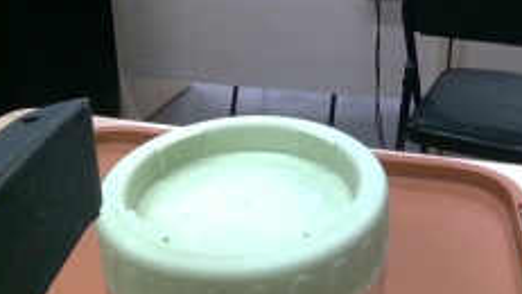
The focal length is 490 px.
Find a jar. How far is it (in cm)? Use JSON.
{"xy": [245, 220], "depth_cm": 12.8}
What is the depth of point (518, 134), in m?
0.951
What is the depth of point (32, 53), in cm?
141.8
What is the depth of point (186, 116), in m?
1.919
